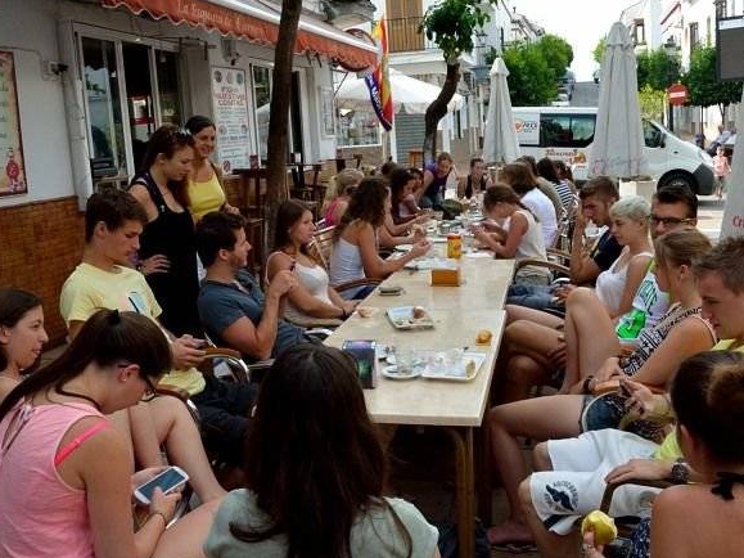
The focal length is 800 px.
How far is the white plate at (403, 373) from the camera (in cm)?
294.7
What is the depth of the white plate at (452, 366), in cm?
295.4
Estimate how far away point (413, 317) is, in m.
3.709
